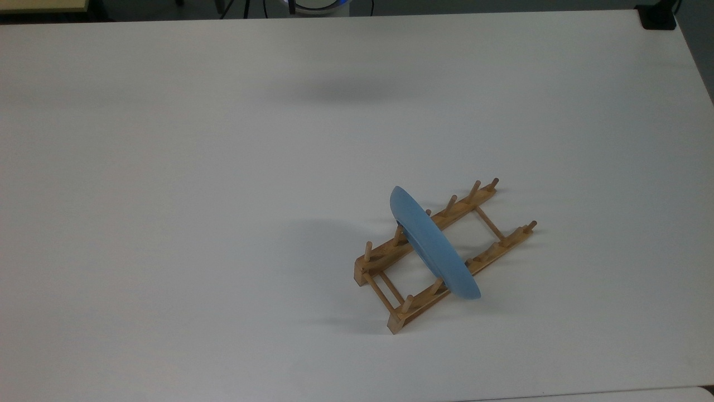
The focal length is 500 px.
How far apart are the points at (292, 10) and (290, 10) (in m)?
0.003
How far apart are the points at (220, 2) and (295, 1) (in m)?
0.096
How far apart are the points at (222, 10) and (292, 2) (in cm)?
9.2
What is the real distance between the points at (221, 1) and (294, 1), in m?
0.094
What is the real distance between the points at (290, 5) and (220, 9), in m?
0.090
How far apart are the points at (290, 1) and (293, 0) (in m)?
0.004
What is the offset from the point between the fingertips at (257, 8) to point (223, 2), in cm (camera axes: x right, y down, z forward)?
-4.3, -0.6, -0.5
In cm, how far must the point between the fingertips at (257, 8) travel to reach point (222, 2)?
4.4
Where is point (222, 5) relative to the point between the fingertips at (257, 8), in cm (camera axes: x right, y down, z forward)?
-4.3, -0.1, -0.9
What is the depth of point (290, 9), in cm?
63.9
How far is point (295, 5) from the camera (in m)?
0.639
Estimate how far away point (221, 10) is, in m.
0.640
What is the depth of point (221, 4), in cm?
63.7
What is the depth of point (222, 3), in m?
0.641
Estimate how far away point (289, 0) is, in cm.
62.7
